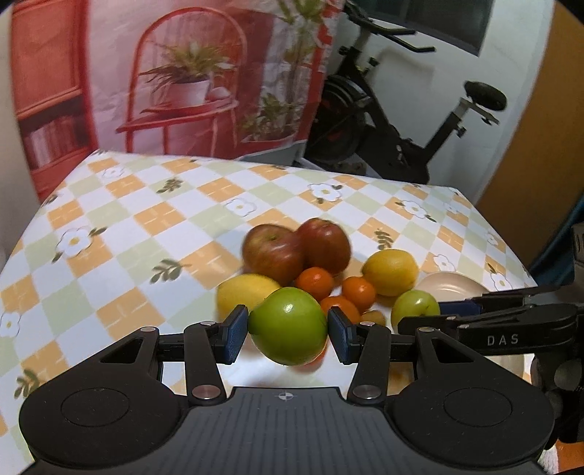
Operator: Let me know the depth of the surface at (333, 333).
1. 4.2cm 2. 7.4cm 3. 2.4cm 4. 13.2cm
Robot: 4.
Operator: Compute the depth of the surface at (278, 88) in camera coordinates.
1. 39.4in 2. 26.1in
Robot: 1.
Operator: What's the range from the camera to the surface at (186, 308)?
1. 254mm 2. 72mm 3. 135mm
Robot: 1.
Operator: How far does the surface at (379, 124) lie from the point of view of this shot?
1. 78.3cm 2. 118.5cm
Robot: 2.
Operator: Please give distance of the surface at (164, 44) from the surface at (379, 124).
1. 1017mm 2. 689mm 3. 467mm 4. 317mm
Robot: 1.
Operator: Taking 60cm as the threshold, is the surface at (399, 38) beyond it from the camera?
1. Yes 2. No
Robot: 1.
